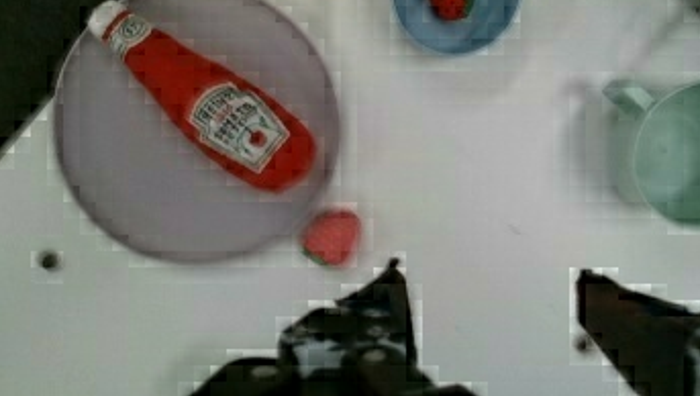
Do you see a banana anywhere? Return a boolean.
False
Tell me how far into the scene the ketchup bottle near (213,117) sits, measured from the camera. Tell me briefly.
It's about 20.0 inches away.
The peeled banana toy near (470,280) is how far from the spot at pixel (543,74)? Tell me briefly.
I can't find the peeled banana toy in this picture.
